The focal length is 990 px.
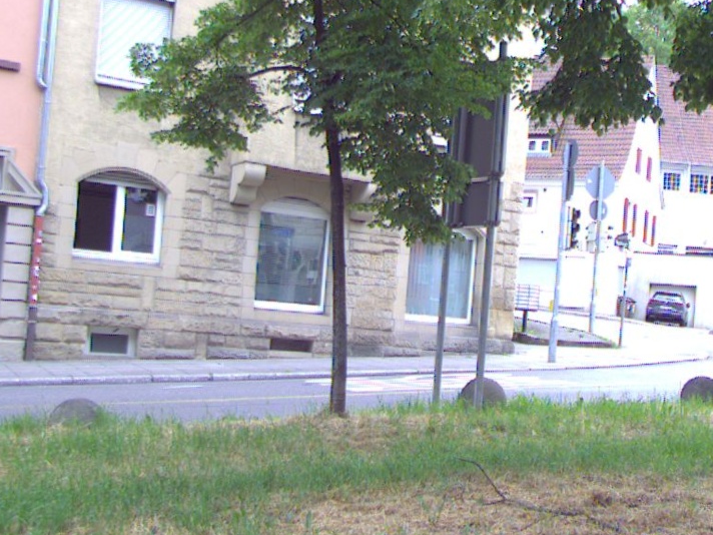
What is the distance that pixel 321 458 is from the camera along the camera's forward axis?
6.24 m

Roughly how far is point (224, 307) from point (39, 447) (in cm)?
1228

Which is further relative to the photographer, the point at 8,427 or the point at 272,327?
the point at 272,327

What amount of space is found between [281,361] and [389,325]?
3708 mm

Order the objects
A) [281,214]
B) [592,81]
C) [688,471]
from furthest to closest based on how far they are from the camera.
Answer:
[281,214]
[688,471]
[592,81]

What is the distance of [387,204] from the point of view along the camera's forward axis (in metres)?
8.48

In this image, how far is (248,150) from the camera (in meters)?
18.0

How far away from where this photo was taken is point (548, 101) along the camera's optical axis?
5987 mm

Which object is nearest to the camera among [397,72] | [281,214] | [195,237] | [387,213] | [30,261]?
[397,72]

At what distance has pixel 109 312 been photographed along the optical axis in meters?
17.6

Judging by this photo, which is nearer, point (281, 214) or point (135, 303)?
point (135, 303)

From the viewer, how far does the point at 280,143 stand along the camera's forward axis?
18218 millimetres

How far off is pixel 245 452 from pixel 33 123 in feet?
40.2

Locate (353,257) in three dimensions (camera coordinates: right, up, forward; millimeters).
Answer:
(-18, 168, 19847)

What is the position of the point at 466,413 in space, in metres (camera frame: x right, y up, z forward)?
(0.95, -1.21, 8.43)

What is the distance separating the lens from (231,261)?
18.7 m

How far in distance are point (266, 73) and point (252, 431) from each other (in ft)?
10.8

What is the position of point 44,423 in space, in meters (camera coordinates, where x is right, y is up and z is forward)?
(-2.37, -1.14, 7.60)

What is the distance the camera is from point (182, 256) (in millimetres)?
18280

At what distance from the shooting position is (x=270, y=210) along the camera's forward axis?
1981 cm

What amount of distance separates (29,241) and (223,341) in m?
3.83

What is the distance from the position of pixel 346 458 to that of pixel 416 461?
458mm

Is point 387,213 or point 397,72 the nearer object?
point 397,72
